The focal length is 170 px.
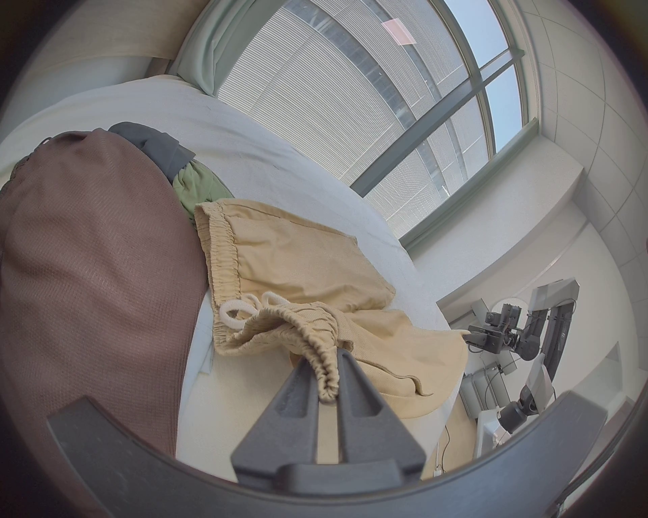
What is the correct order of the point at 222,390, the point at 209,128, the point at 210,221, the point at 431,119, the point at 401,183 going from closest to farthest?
the point at 222,390 < the point at 210,221 < the point at 209,128 < the point at 431,119 < the point at 401,183

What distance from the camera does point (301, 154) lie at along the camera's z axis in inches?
36.11

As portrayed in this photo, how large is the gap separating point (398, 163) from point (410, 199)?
21.44 inches

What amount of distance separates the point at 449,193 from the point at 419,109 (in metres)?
1.047

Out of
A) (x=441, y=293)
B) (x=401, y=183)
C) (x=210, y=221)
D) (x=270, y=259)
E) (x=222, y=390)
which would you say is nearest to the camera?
(x=222, y=390)

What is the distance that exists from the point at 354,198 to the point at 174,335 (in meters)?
1.159

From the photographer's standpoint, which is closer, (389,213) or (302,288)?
(302,288)

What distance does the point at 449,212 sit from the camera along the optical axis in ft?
5.645

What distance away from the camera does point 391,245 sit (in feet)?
3.356

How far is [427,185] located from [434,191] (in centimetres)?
17.7

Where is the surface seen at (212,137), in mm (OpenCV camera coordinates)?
(-288, -316, 347)

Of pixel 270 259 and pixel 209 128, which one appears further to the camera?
pixel 209 128

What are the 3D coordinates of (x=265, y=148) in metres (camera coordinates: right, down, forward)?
(-0.213, -0.402, 0.548)

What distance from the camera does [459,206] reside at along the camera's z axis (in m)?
1.669

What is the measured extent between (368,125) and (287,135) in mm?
614

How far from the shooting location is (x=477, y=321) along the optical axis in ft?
5.621

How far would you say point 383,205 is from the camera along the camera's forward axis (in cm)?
170.3

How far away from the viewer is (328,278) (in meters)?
0.311

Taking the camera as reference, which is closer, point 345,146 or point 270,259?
point 270,259

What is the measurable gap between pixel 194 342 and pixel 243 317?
0.171ft

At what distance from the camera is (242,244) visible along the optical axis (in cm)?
19.3

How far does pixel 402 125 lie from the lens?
114.7 centimetres

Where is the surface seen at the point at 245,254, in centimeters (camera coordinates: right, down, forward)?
(-8.7, -0.6, 18.5)
